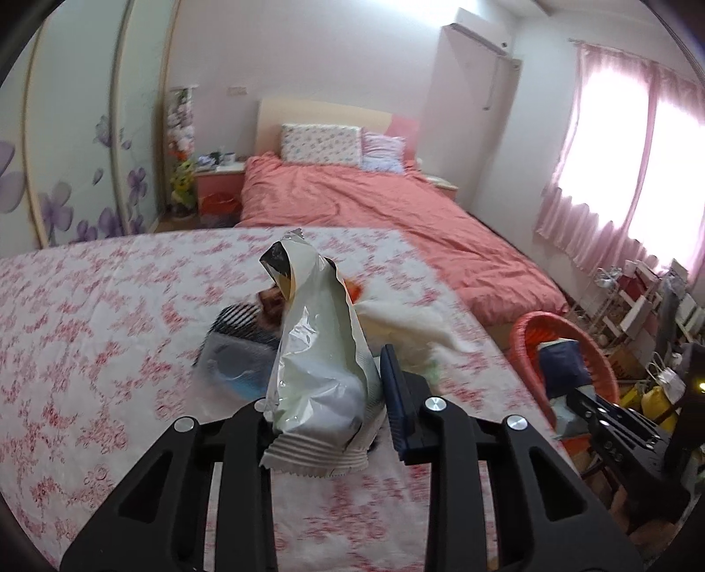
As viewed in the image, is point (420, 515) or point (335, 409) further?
point (420, 515)

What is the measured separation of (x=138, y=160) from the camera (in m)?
1.325

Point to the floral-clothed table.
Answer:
[88,330]

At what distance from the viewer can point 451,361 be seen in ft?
1.011

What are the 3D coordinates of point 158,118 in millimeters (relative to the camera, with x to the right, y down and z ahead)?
(-1610, -1408, 1492)

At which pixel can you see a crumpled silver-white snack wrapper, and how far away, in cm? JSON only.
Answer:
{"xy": [317, 352], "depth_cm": 9.7}

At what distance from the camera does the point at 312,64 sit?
1.726 meters

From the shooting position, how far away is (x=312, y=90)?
188.7 cm

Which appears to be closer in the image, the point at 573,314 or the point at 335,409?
the point at 335,409

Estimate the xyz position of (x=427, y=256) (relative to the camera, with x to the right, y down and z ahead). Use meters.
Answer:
(0.306, -0.126, 1.073)

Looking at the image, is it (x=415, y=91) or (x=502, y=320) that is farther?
(x=415, y=91)

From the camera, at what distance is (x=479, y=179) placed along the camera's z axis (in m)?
2.944

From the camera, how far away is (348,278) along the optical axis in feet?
1.345

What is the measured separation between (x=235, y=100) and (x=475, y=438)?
2.535 m

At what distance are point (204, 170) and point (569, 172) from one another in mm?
3215

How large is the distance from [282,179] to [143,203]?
113.8cm

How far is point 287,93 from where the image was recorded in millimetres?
1839

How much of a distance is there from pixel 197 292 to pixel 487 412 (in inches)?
15.34

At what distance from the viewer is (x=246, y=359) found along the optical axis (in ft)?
0.784
